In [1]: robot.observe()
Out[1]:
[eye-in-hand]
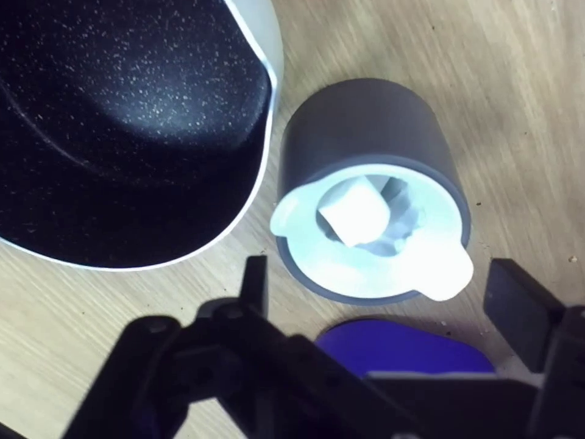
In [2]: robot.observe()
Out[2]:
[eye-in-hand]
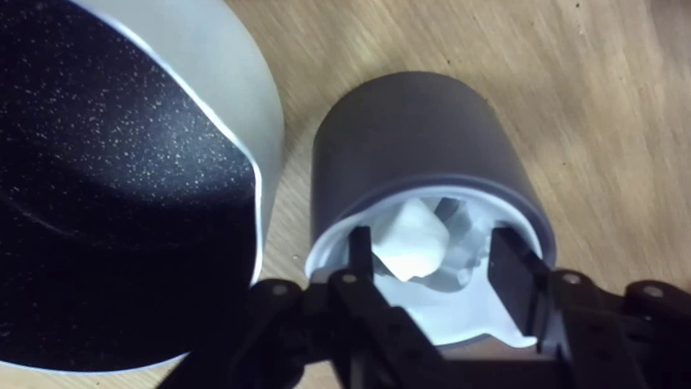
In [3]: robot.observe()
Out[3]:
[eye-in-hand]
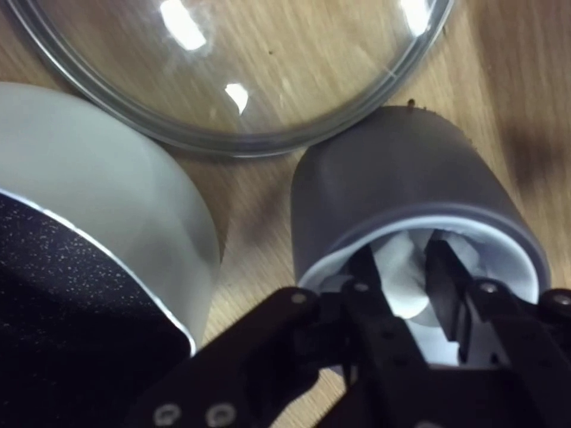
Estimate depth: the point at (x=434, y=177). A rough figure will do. about 0.15 m
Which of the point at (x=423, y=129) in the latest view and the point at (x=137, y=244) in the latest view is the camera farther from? the point at (x=423, y=129) in the latest view
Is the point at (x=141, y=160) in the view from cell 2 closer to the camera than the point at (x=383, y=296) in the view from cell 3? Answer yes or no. no
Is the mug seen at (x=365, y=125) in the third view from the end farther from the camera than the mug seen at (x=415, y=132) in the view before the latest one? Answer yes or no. yes
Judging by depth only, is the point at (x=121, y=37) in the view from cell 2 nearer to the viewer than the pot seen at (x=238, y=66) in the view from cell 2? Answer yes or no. no
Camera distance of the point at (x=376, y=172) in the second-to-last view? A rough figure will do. about 0.16 m
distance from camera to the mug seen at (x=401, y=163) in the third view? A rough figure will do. about 0.16 m
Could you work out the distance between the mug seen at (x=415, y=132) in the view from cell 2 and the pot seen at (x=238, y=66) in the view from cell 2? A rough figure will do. about 0.07 m
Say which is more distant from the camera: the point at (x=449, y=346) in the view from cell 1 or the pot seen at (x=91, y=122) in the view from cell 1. the point at (x=449, y=346) in the view from cell 1
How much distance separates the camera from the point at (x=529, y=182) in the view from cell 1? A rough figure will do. about 0.27 m
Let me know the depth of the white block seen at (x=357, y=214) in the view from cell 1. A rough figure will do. about 0.22 m
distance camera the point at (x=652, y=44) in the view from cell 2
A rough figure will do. about 0.20 m
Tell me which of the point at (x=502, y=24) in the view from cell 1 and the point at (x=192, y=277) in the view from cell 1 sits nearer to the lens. the point at (x=502, y=24) in the view from cell 1
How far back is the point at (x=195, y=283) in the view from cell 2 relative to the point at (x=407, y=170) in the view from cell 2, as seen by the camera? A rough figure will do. about 0.07 m
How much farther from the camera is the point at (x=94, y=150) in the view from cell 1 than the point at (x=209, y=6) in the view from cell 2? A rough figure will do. 0.11 m
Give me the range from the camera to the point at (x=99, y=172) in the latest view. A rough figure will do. about 0.16 m
